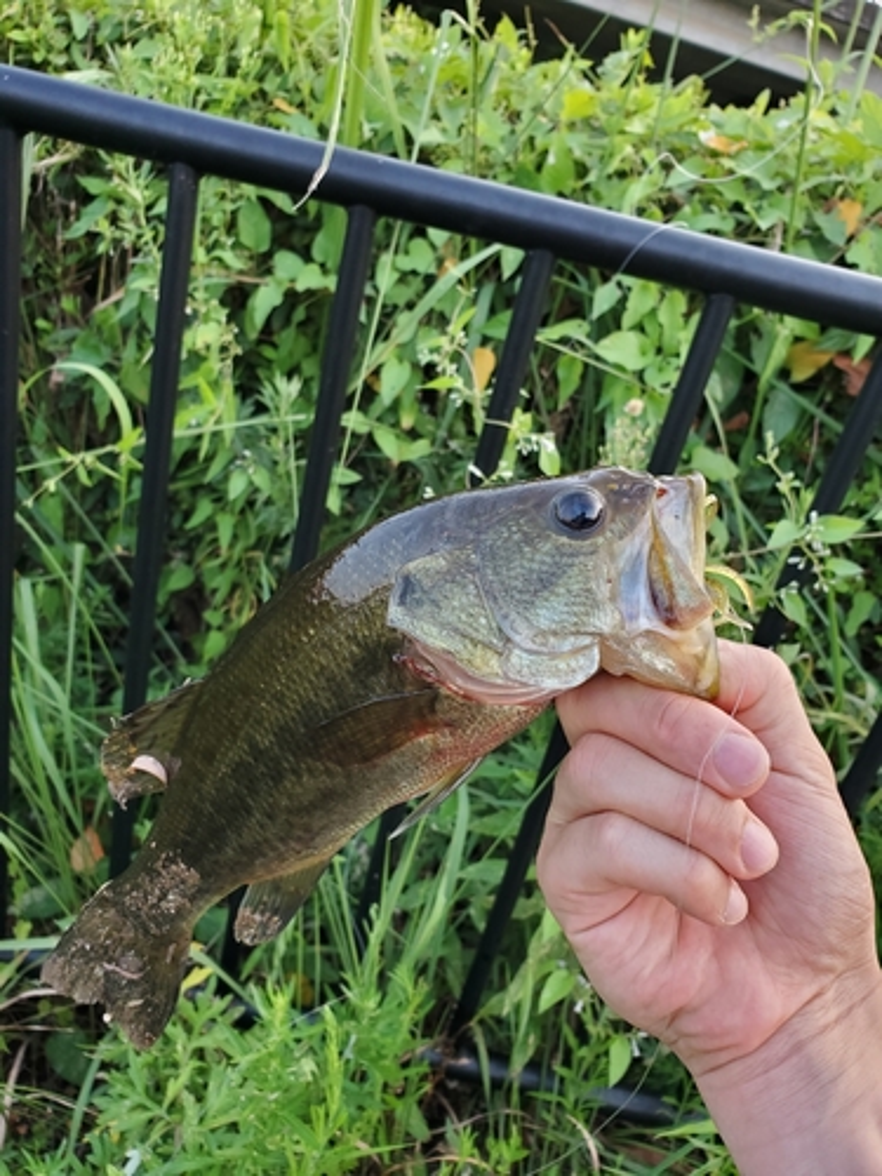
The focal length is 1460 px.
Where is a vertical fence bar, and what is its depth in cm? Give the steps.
Position in the image: (328, 431)
Edges: (229, 967), (363, 205)
Size in the image = √((363 - 229)² + (967 - 205)²) = 774 px
True size ≈ 51.0 cm
Depth = focal length · true size / size in the image = 1460 · 51.0 / 774 = 96.2 cm
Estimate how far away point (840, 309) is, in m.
0.906
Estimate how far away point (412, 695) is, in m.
0.741
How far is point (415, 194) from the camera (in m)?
0.892
